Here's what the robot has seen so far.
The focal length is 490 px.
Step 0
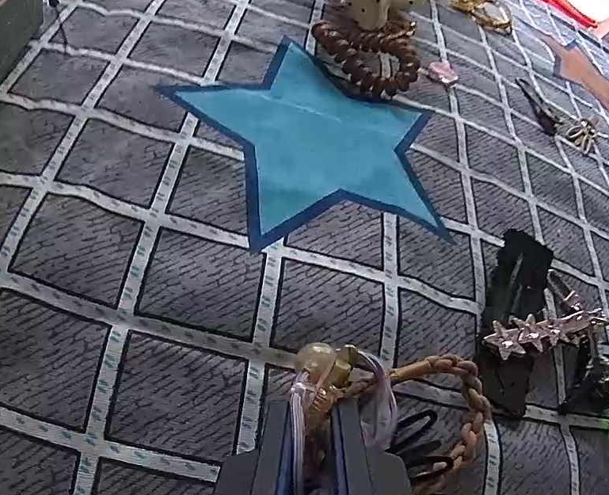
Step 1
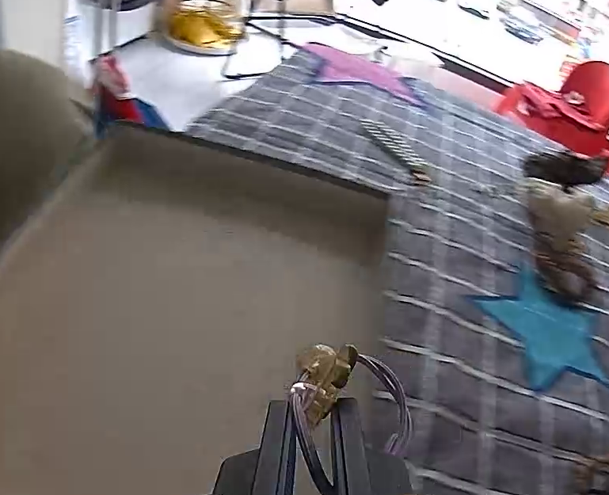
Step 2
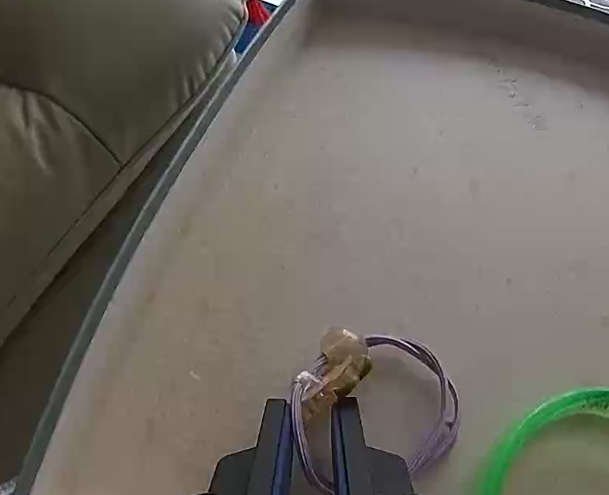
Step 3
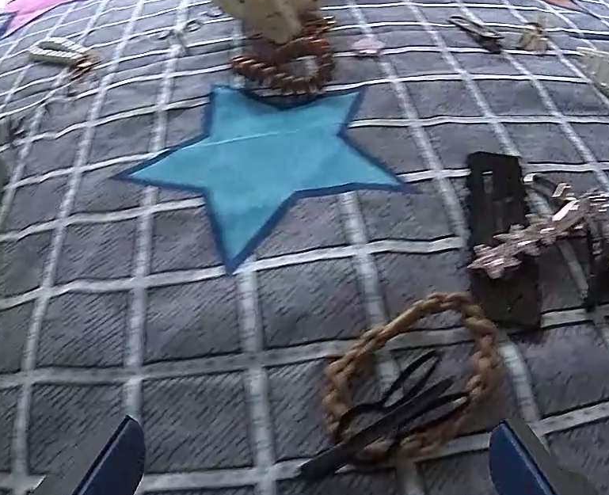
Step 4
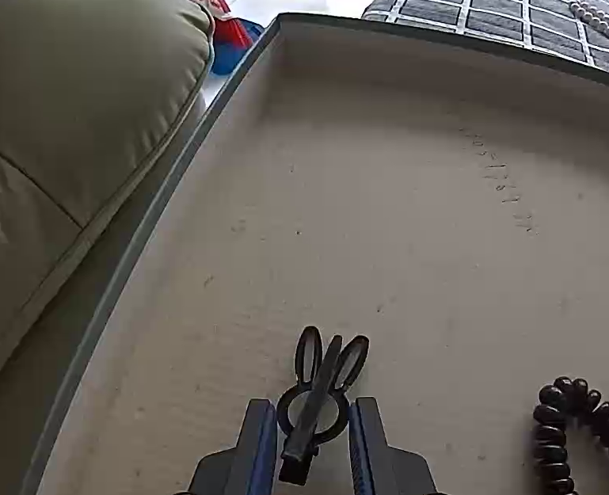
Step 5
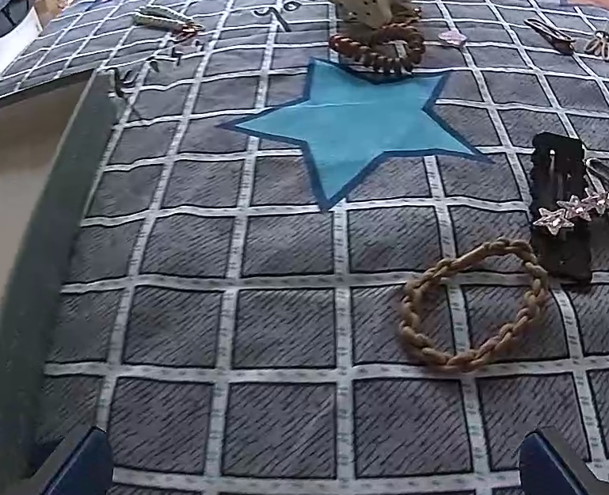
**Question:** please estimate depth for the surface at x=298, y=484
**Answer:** 13.9 cm.

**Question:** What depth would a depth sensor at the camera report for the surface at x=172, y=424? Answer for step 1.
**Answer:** About 21.4 cm from the camera.

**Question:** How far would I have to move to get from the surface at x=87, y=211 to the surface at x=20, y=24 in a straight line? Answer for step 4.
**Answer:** About 24.7 cm.

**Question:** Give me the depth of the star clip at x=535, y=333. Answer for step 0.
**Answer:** I'd estimate 17.4 cm.

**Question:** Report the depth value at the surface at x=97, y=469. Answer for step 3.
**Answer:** I'd say 8.2 cm.

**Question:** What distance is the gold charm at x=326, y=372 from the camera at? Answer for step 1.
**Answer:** It's about 13.1 cm away.

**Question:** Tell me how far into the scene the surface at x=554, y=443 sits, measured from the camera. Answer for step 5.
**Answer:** Roughly 9.0 cm.

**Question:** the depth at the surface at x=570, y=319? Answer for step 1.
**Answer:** Close to 34.4 cm.

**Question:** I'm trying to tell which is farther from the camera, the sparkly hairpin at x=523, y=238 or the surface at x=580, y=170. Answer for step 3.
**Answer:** The surface at x=580, y=170 is more distant.

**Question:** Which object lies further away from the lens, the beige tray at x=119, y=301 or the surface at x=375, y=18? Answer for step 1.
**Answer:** I think the surface at x=375, y=18.

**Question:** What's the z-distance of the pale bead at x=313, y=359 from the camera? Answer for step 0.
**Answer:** That's 13.0 cm.

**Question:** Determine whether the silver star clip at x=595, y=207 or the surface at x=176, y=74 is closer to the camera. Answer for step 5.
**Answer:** Should be the silver star clip at x=595, y=207.

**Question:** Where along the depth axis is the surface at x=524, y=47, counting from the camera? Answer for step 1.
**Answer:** Looks like 198.0 cm.

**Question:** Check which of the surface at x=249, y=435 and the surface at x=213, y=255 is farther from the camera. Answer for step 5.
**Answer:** I'd go with the surface at x=213, y=255.

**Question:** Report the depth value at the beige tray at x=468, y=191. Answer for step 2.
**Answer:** Approximately 17.6 cm.

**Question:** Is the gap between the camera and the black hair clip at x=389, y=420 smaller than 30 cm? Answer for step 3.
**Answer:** Yep

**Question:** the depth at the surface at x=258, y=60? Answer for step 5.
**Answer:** 30.3 cm from the camera.

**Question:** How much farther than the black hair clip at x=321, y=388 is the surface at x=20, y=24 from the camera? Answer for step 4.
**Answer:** The surface at x=20, y=24 is farther by 28.3 cm.

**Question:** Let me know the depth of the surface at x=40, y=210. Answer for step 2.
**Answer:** It's 35.6 cm away.

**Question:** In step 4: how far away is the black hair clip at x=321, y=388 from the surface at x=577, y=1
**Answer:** It comes to 36.9 cm.

